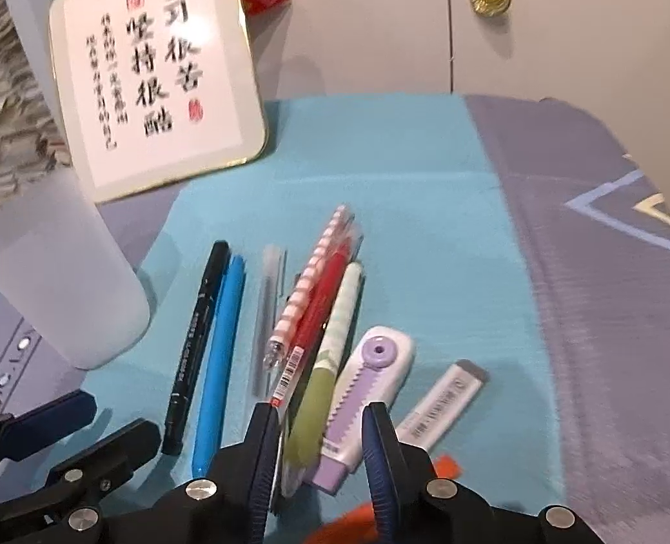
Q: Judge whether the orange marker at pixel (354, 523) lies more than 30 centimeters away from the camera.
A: no
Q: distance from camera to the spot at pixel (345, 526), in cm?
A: 12.0 centimeters
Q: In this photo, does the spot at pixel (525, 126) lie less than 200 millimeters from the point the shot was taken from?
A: no
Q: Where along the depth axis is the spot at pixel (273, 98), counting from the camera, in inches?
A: 24.7 inches
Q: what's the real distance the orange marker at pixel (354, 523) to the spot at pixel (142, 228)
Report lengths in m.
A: 0.265 meters
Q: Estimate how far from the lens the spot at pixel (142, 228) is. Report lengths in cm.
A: 29.0 centimeters
